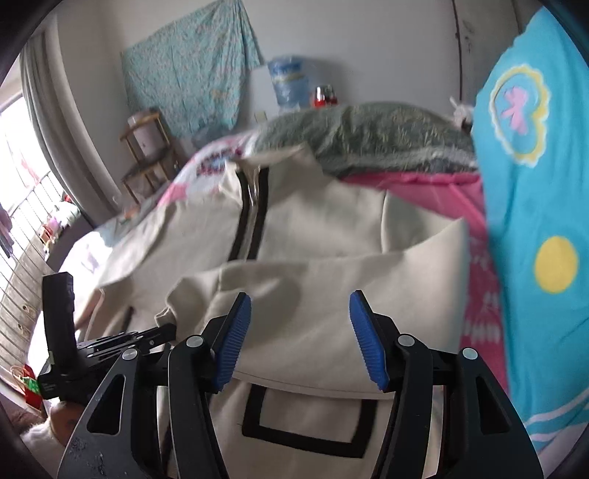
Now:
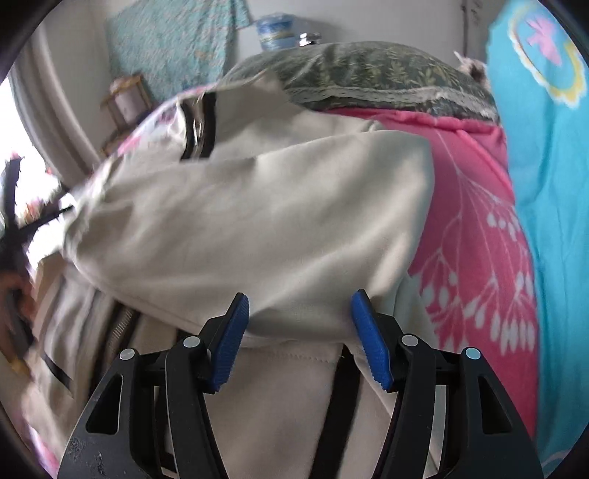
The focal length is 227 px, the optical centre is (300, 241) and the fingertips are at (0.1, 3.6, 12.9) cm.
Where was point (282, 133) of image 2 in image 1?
[321, 202]
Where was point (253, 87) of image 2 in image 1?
[295, 160]
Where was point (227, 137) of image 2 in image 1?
[278, 201]
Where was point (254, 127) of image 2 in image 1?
[299, 195]
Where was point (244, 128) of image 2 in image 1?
[291, 195]
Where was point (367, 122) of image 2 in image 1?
[382, 193]
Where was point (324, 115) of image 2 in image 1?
[349, 185]
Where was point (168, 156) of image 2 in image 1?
[226, 213]
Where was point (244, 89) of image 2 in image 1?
[288, 161]
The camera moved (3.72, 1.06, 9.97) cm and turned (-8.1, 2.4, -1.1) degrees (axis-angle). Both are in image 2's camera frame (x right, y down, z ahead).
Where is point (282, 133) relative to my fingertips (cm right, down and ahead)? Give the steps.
In image 1: (321, 202)
Lens distortion: too large to triangulate
Depth by eye ≈ 22.3 cm
Right of the camera ≈ -1.8 cm
Down from the camera ≈ -11.6 cm
From the fingertips = (right, down, depth) − fingertips = (-1.8, -11.6, 22.3) − (0.1, 3.6, 12.9) = (-1.9, -15.2, 9.4) cm
If I closed now, would that point be between the fingertips? no
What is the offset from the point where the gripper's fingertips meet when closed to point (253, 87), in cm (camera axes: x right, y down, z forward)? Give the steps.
In image 1: (295, 160)
Lens distortion: too large to triangulate
Depth by eye ≈ 22.5 cm
Right of the camera ≈ -5.7 cm
Down from the camera ≈ -18.7 cm
From the fingertips = (right, down, depth) − fingertips = (-5.7, -18.7, 22.5) − (0.1, 3.6, 12.9) = (-5.8, -22.3, 9.6) cm
If I closed now, would that point be between the fingertips? no
